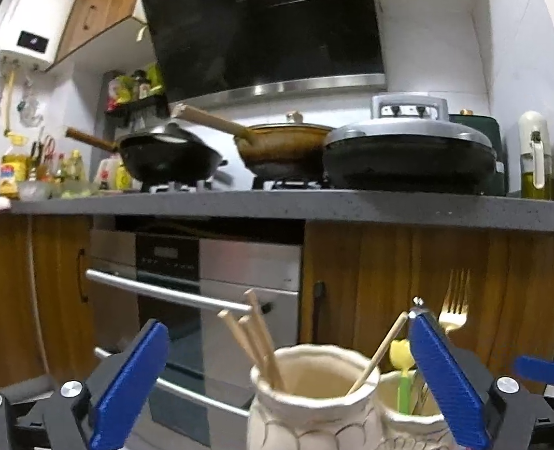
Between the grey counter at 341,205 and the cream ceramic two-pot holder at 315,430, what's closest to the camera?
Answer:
The cream ceramic two-pot holder.
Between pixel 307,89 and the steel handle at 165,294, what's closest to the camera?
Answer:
The steel handle at 165,294.
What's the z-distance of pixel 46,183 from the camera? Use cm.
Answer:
111.1 cm.
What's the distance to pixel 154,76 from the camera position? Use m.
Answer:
1.266 m.
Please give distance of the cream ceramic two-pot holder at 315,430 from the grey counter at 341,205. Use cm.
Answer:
33.4 cm.
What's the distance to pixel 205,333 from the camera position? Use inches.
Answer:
23.1 in.
